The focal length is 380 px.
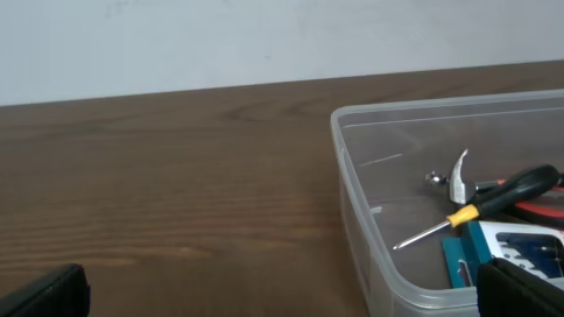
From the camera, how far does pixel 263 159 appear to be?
1.429 feet

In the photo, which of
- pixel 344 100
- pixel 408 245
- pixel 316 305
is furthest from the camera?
pixel 344 100

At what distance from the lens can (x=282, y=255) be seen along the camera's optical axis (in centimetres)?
31.8

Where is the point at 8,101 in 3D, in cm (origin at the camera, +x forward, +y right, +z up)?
(60.1, -43.0, 8.9)

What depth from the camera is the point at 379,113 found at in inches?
12.31

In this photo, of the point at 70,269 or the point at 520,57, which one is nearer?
the point at 70,269

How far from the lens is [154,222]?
0.361m

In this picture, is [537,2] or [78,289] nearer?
[78,289]

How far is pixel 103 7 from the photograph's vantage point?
53.3 centimetres

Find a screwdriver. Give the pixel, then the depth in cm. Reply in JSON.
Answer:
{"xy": [496, 197], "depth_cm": 30.8}

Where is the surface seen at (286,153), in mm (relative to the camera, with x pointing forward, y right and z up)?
(445, 5, 6)

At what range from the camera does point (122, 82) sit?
0.595 metres

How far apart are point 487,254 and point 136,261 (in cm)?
27.7

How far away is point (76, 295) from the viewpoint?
0.083m

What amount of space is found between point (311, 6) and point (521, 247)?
418 millimetres

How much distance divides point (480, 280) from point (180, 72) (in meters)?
0.571

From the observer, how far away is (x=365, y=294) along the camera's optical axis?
0.274 metres

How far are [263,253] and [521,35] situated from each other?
56.8 cm
